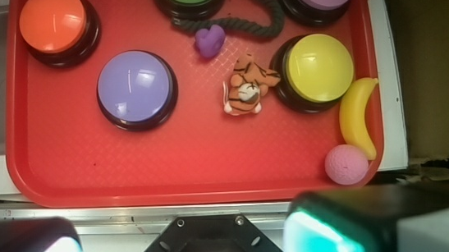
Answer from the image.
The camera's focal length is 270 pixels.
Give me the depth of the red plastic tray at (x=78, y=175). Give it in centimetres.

Approximately 29.4 cm.

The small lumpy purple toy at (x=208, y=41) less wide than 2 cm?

no

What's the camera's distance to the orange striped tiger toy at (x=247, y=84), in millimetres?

About 271 mm from the camera.

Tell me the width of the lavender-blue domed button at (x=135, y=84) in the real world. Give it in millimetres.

About 81 mm across.

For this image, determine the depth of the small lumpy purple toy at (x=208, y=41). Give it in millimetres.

About 276 mm.

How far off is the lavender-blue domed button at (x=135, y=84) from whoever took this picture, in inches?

Close to 10.6 in.

